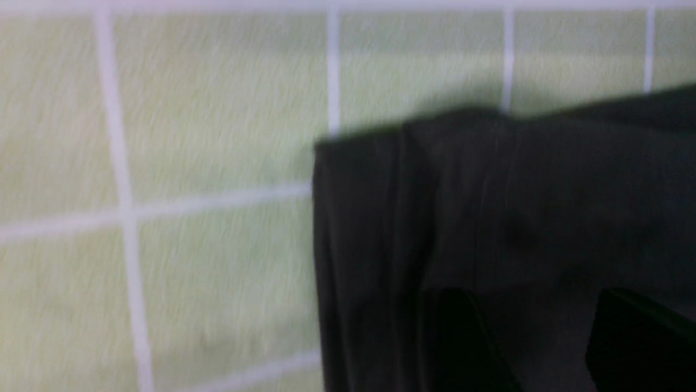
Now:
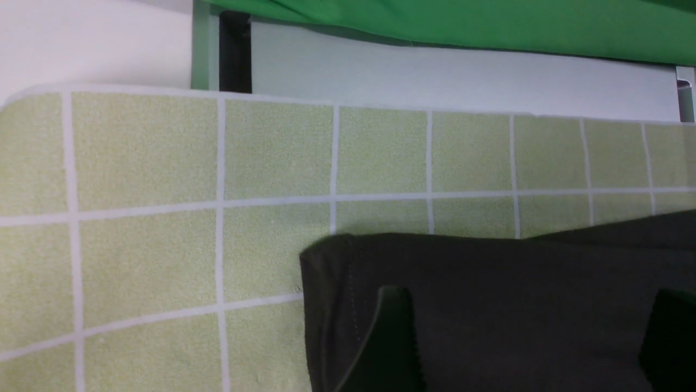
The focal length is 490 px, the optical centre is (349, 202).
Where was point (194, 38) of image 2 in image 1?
out of view
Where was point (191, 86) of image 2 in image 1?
out of view
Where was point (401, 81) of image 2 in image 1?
out of view
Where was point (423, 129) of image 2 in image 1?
out of view
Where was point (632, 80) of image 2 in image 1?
out of view
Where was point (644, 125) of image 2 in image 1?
out of view
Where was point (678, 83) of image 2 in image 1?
out of view
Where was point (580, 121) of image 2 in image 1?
out of view
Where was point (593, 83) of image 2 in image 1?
out of view
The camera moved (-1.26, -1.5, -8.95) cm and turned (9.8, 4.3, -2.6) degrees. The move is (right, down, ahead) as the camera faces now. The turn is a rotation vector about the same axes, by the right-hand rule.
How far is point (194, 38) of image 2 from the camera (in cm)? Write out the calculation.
Match in image 1: out of view, so can't triangulate
Depth ≈ 19.1 cm
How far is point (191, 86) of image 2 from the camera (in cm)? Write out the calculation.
Match in image 1: out of view, so can't triangulate
Depth ≈ 18.9 cm
